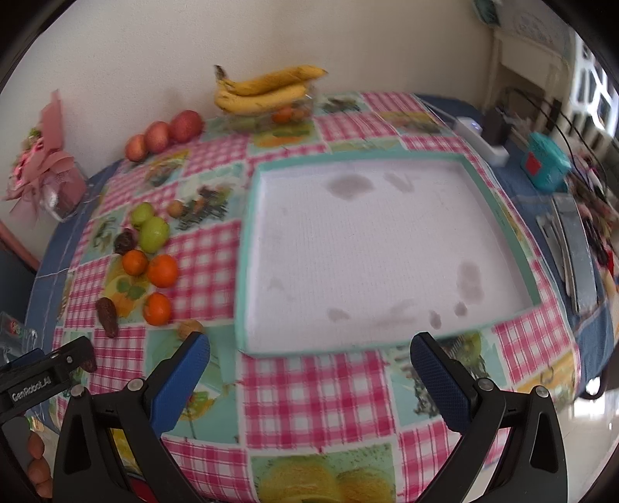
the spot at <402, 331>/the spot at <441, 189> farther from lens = The spot at <441, 189>.
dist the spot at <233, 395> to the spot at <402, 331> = 6.3 in.
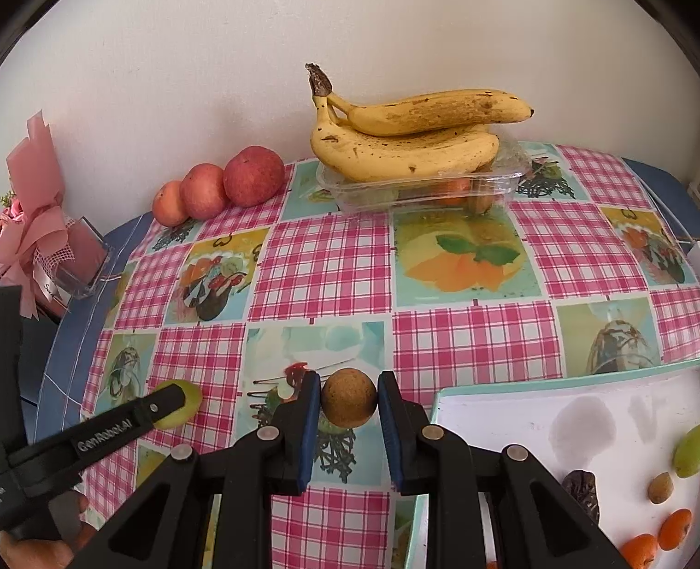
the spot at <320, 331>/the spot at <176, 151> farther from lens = The spot at <176, 151>.
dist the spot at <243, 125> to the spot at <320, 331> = 12.4 in.
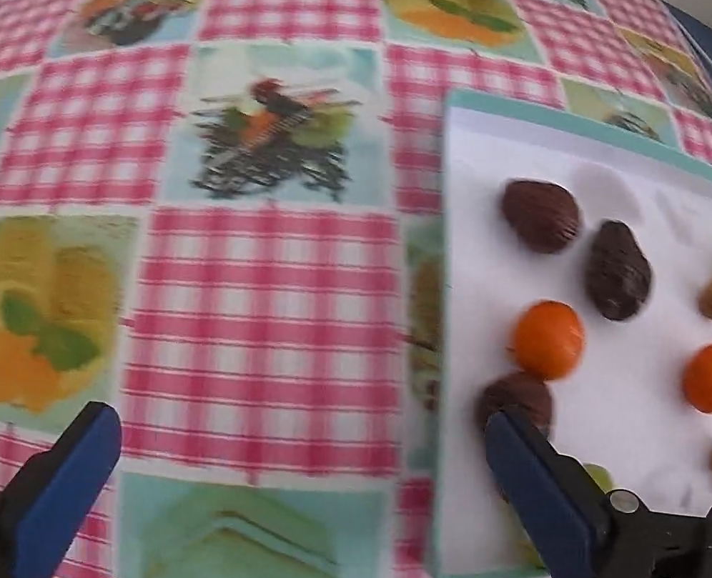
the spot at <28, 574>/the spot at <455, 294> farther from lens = The spot at <455, 294>.
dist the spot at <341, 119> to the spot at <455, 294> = 4.5 in.
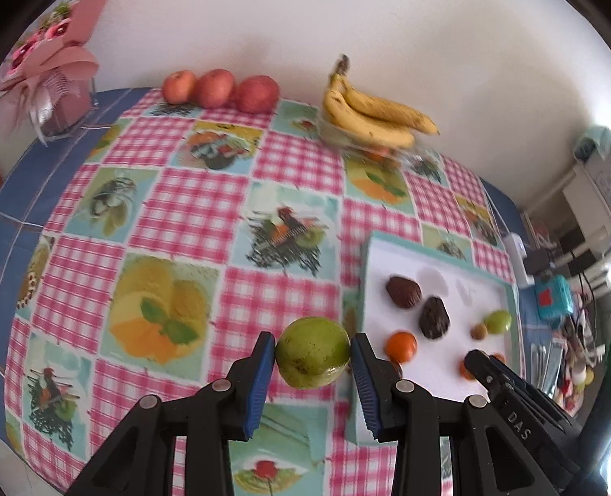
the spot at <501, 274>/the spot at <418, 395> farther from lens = The spot at <501, 274>.
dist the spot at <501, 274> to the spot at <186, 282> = 19.5 in.
